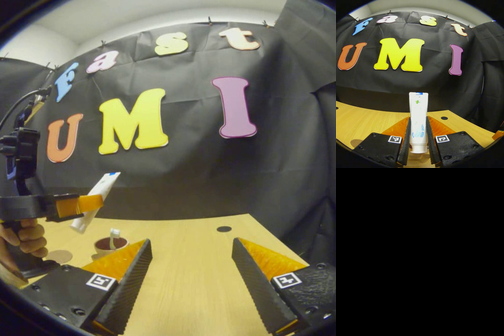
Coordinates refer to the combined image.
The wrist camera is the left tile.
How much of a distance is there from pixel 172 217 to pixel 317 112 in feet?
2.849

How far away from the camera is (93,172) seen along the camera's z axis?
0.755 metres

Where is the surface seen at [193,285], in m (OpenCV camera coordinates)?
(0.039, 0.268, 0.246)

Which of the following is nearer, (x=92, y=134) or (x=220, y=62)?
(x=220, y=62)

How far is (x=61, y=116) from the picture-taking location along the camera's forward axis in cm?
84.3

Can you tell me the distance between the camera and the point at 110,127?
29.87 inches

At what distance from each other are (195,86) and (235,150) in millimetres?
375

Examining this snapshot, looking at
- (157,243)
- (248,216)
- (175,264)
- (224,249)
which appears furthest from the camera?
(248,216)

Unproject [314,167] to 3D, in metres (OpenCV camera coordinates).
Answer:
(0.611, -0.010, 0.492)

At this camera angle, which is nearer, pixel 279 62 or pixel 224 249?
pixel 224 249

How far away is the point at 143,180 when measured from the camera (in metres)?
0.703

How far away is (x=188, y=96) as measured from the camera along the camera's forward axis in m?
0.659

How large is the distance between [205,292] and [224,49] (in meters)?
1.092

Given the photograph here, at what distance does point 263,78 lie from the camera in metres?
0.548

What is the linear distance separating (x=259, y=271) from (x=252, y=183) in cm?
61.5

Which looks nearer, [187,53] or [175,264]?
[175,264]

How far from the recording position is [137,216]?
0.729 m

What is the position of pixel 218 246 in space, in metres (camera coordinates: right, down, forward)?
(0.135, 0.253, 0.399)

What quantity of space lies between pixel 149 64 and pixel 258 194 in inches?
36.70

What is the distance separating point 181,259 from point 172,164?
16.63 inches

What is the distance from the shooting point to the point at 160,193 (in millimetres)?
698

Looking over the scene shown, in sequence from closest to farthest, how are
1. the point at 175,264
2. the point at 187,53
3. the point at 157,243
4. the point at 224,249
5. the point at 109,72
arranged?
the point at 175,264
the point at 224,249
the point at 157,243
the point at 187,53
the point at 109,72

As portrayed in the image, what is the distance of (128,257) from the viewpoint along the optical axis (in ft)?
0.357
